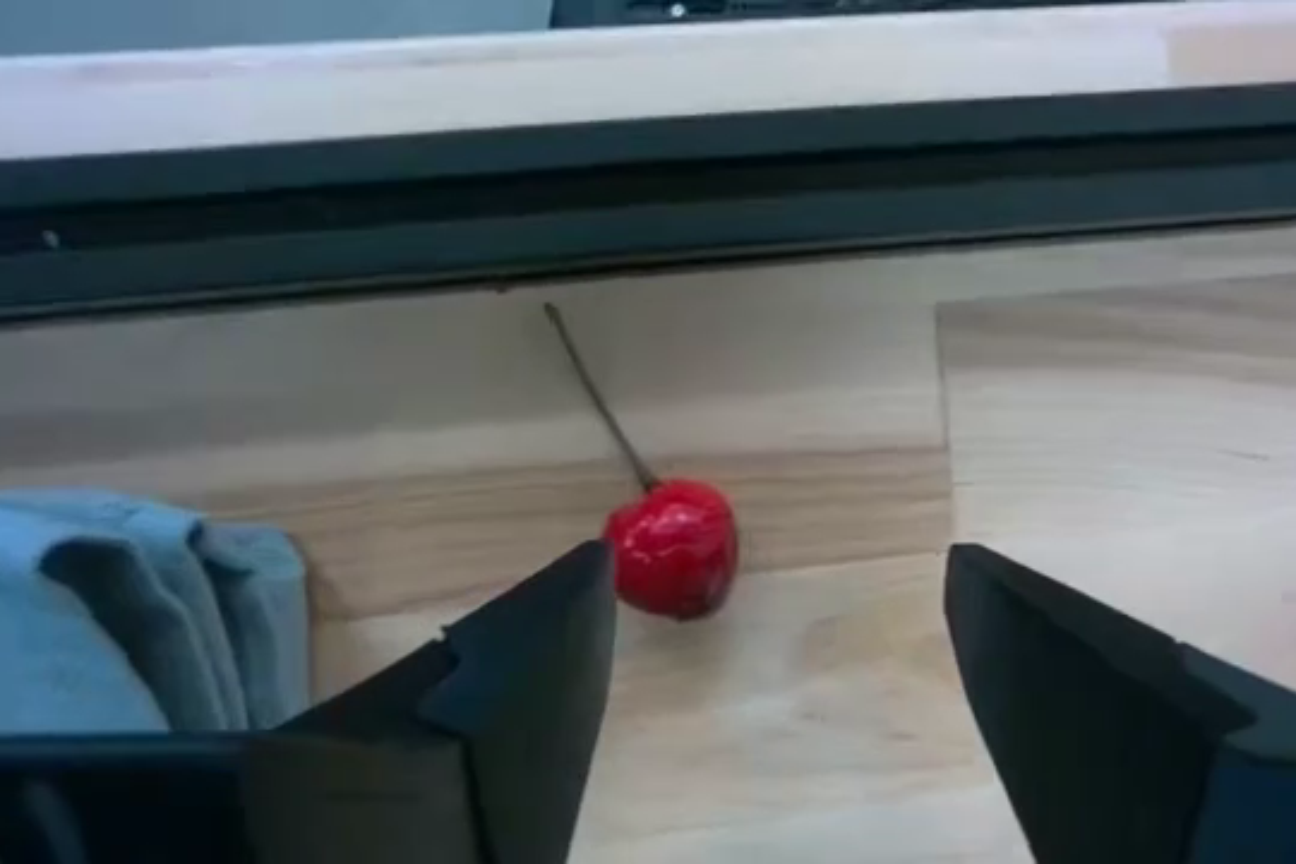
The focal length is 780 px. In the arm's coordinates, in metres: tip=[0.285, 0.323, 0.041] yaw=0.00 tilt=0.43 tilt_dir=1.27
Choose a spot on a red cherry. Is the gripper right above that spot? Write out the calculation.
Red cherry: at (670, 550)
Spot straight below the gripper: (750, 558)
Error right in the image ≈ -0.015 m
Error up in the image ≈ 0.003 m
Image right, in the arm's axes = (cos(yaw), sin(yaw)) = (cos(0.00), sin(0.00)) = (1.000, 0.000)
Image up, in the arm's axes = (-sin(yaw), cos(yaw)) = (0.000, 1.000)
Move = error right × image right + error up × image up = -0.015 × (1.000, 0.000) + 0.003 × (0.000, 1.000) = (-0.015, 0.003) m
Goal = tip + move = (0.285, 0.323) + (-0.015, 0.003) = (0.270, 0.326) m
Length of the move = √((-0.015)² + 0.003²) = 0.015 m
Lined up (within 0.02 m)? 0.015 < 0.02, so yes
